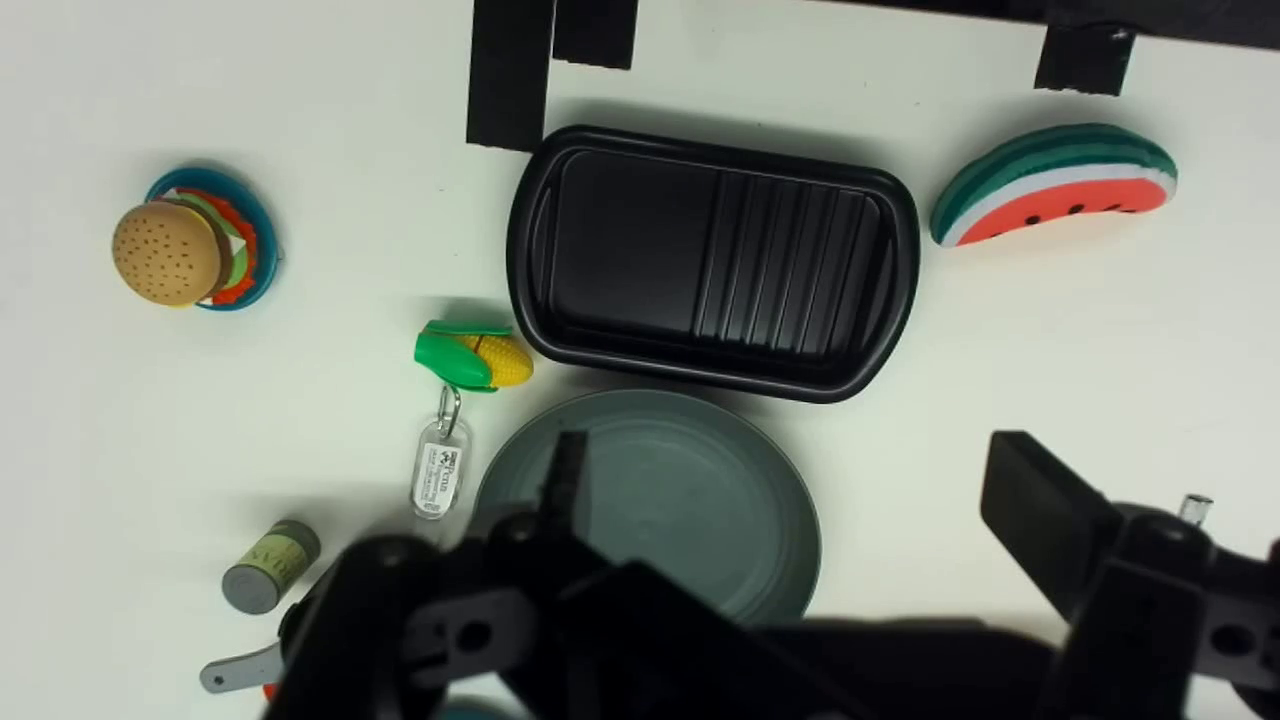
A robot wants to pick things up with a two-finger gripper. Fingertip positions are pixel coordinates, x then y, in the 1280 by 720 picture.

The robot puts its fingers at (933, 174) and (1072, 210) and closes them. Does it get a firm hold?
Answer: No

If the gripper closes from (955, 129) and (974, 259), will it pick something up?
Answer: No

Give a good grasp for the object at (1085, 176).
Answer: [[1045, 116], [1052, 230]]

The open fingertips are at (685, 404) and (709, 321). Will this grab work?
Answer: No

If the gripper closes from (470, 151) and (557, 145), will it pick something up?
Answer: No

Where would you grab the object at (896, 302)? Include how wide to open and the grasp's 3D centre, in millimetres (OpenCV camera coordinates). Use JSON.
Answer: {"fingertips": [[753, 213], [762, 110]], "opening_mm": 62, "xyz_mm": [72, -123, 458]}

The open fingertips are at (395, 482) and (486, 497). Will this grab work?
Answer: No

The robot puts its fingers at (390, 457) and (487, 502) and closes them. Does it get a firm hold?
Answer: No

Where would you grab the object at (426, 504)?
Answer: [[411, 463], [471, 474]]

